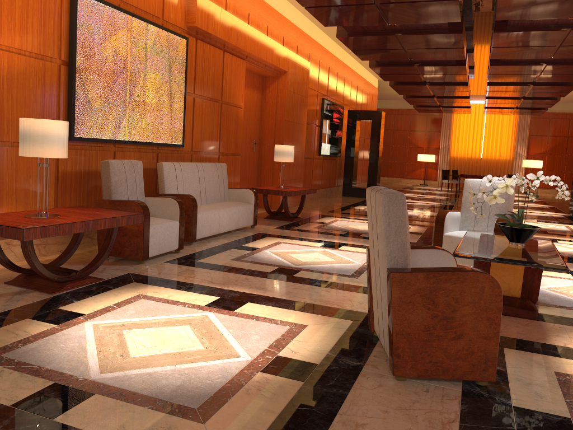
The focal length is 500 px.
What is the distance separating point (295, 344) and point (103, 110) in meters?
3.50

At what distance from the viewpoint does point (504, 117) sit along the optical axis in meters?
23.3

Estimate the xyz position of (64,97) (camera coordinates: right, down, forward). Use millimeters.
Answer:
(-2145, -939, 4781)

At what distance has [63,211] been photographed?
4123mm

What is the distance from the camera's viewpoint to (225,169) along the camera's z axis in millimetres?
7311

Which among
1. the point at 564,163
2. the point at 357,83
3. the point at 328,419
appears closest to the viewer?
the point at 328,419

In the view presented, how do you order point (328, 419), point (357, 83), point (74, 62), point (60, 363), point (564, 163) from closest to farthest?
1. point (328, 419)
2. point (60, 363)
3. point (74, 62)
4. point (357, 83)
5. point (564, 163)

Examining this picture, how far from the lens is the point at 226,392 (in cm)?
231

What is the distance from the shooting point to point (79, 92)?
489 cm

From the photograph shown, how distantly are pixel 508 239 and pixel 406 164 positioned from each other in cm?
2152

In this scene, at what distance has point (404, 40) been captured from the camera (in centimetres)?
892

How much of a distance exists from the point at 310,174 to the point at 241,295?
834 centimetres

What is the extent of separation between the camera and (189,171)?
6.39m

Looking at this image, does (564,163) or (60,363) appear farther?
(564,163)

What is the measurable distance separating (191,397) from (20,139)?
2442mm

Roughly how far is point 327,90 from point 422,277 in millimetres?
10908

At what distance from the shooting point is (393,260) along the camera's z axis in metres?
2.53

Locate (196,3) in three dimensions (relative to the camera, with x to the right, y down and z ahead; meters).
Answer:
(-1.19, -2.53, 6.54)

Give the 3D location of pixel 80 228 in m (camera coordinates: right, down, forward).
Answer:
(-1.53, 0.25, 3.68)

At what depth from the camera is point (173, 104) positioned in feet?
20.9

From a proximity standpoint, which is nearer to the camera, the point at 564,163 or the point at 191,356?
the point at 191,356

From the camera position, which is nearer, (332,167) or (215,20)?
(215,20)

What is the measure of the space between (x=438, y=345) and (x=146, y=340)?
162 cm
